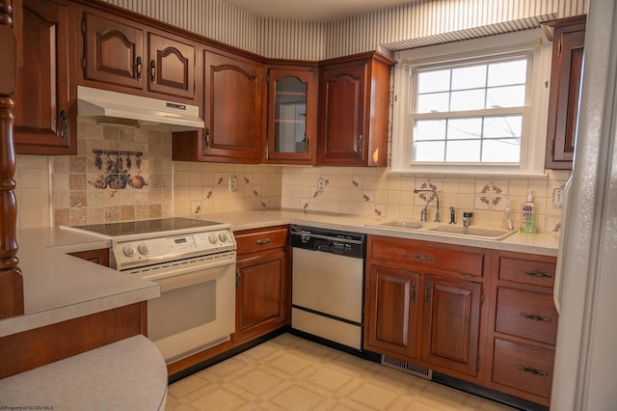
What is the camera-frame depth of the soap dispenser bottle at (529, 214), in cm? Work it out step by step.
Edge pixels: (528, 191), (528, 232)
Real span across the line of sight ≈ 26.6 cm
Span in pixels = 232 - 191 = 41 px
Focal length ≈ 410 px
Depth = focal length · real span / span in pixels = 410 · 26.6 / 41 = 266.0 cm
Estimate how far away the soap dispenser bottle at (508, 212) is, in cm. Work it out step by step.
Edge pixels: (507, 198), (509, 230)
Real span across the line of sight ≈ 21.7 cm
Span in pixels = √((509 - 507)² + (230 - 198)²) = 32 px
Depth = focal length · real span / span in pixels = 410 · 21.7 / 32 = 278.0 cm
